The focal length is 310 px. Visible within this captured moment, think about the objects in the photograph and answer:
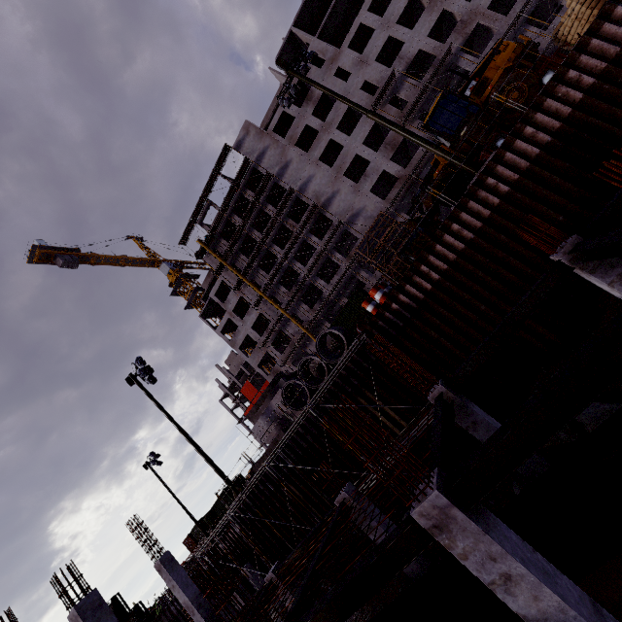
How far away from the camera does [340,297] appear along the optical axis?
130 ft

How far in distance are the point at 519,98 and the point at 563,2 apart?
3034 cm

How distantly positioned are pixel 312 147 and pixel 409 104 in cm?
1199

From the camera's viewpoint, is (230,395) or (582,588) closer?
(582,588)

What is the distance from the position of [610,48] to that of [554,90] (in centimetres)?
173

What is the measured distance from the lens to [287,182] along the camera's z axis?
41062 millimetres

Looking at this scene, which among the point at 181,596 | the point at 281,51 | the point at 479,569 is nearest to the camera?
the point at 479,569

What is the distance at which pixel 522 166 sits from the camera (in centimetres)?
1151

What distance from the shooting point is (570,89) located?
1073 cm

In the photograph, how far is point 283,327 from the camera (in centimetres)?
4316

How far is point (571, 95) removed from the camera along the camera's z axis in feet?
35.3

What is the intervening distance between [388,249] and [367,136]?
30.0 meters

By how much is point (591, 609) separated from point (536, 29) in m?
43.7

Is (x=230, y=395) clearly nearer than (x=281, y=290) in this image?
No

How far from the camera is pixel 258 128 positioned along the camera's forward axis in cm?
4209

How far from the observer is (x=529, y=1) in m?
29.1

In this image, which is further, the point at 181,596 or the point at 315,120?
the point at 315,120

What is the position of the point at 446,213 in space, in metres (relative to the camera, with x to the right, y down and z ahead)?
(17.94, -12.93, 41.16)

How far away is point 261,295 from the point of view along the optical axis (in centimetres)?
4300

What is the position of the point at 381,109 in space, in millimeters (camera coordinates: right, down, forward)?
(8085, -23141, 35688)

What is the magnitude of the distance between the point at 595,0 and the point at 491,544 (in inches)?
694

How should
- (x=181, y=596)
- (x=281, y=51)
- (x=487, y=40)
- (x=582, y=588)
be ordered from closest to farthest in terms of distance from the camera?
(x=582, y=588), (x=181, y=596), (x=487, y=40), (x=281, y=51)

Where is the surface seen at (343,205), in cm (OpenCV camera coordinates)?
(402, -1301, 3838)
